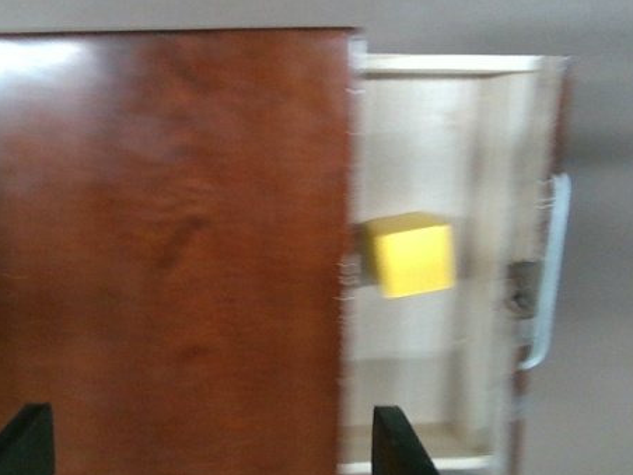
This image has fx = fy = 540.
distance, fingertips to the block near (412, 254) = 273 mm
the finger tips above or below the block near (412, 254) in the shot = below
